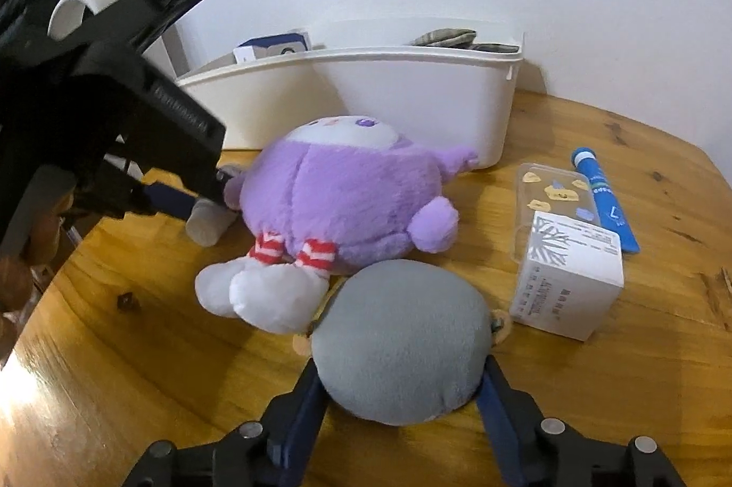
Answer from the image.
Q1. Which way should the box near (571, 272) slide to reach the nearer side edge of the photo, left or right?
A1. right

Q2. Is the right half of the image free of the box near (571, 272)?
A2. no

